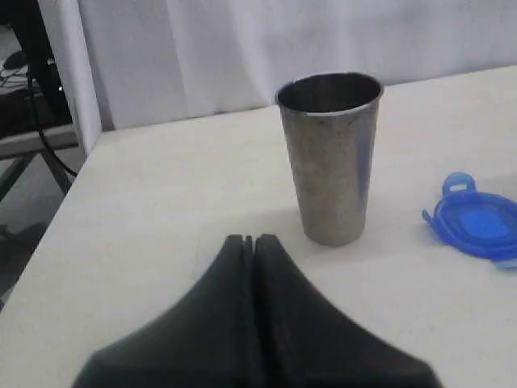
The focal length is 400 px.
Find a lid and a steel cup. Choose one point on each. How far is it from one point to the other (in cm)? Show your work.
Lid: pixel (477, 227), depth ≈ 35.9 cm
Steel cup: pixel (330, 158), depth ≈ 32.1 cm
Gap in the image plane ≈ 14.9 cm
Depth gap = 35.9 − 32.1 = 3.8 cm
Straight-line distance = √(gap in the image plane² + depth gap²) = √(14.9² + 3.8²) = 15.4 cm
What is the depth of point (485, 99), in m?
0.55
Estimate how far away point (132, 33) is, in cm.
59.8
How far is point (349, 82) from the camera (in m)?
0.35
